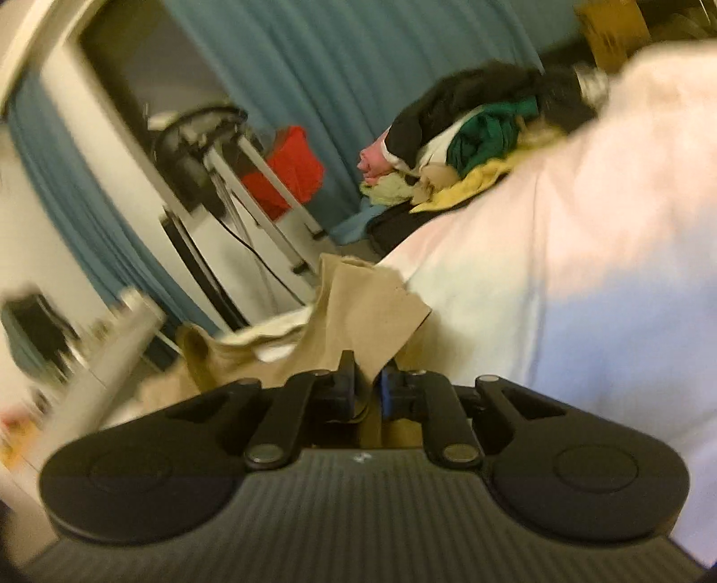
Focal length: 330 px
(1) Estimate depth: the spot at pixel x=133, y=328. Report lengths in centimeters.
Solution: 129.0 cm
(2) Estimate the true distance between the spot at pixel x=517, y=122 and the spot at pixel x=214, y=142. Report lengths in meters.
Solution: 0.805 m
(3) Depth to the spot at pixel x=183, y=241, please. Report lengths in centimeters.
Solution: 89.4 cm
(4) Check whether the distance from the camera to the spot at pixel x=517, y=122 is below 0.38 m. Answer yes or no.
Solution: no
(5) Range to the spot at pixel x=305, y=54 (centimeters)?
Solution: 105.3 cm
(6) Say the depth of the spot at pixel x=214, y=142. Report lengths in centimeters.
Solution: 74.9 cm
